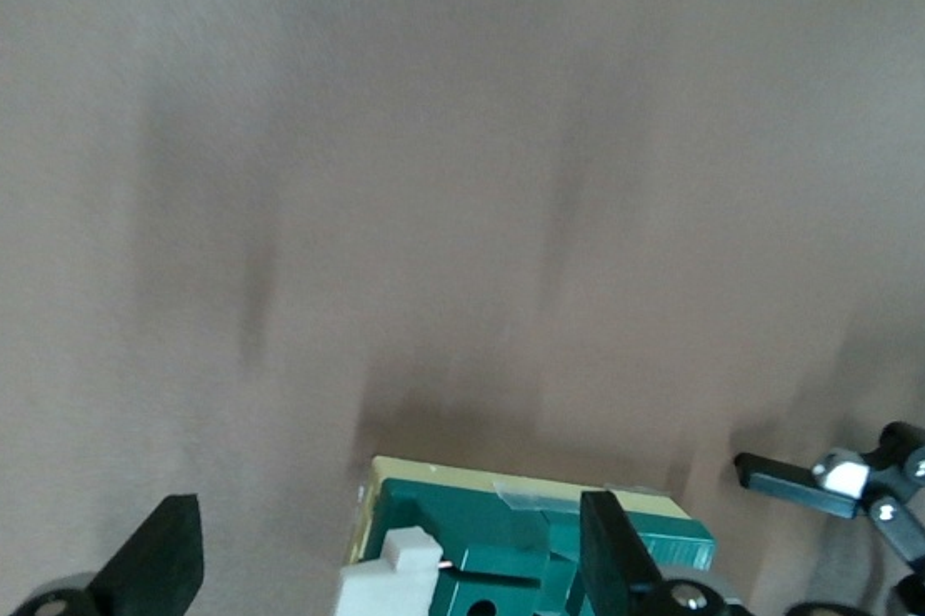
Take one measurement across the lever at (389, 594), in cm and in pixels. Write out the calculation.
Actual size ≈ 2.6 cm
Opposite edges: (340, 578), (428, 607)
Size in pixels = √((428 − 340)² + (607 − 578)²) = 93 px
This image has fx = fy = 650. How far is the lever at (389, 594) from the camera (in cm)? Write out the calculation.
Distance = focal length × actual size ÷ size in pixels = 650 × 2.6 ÷ 93 = 18.2 cm
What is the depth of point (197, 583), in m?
0.15
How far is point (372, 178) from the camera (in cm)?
19.9
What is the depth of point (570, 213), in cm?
21.7
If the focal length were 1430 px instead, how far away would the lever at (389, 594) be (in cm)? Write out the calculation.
Distance = focal length × actual size ÷ size in pixels = 1430 × 2.6 ÷ 93 = 40.0 cm
